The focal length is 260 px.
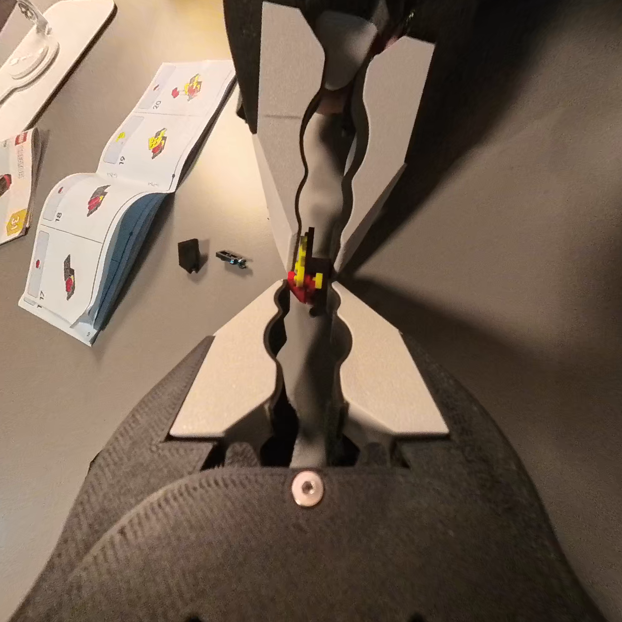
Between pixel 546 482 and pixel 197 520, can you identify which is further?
pixel 546 482

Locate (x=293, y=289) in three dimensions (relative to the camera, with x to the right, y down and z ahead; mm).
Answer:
(-9, -11, 136)

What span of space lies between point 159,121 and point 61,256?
0.145 metres

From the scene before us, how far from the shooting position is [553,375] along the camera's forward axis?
11.6cm

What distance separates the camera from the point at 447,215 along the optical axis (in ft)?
0.485

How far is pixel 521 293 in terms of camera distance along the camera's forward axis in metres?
0.128

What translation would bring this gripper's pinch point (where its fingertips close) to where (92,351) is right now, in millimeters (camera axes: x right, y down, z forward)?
(-159, 45, 37)

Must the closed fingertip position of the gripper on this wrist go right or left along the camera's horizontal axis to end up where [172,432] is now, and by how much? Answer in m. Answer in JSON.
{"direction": "left", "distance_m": 0.034}

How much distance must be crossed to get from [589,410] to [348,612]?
13.3cm

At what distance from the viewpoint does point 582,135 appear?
14.0 cm

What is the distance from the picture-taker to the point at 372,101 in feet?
0.354

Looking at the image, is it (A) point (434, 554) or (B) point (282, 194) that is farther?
(B) point (282, 194)

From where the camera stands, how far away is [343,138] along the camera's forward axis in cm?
18.2

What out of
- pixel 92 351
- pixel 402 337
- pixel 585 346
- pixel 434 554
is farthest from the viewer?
pixel 92 351

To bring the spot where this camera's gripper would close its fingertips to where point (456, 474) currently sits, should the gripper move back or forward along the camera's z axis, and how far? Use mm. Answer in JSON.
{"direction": "back", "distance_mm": 96}

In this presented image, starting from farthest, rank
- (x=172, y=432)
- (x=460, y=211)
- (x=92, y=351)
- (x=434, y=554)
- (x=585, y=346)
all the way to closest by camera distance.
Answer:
(x=92, y=351) → (x=460, y=211) → (x=585, y=346) → (x=172, y=432) → (x=434, y=554)

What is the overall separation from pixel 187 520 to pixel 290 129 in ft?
0.430

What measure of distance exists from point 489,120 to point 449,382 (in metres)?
0.170

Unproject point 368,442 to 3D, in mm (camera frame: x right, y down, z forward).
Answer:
(15, 35, 70)

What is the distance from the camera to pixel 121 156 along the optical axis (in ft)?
0.772

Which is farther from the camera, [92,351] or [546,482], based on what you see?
[92,351]

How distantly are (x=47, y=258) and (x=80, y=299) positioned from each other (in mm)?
61

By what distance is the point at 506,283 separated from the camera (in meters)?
0.131

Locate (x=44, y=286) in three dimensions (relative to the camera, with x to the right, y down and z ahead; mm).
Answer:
(-216, -20, 211)

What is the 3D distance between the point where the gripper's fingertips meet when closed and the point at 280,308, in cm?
4.6

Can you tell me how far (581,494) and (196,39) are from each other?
0.440 m

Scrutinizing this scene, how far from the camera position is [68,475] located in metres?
0.167
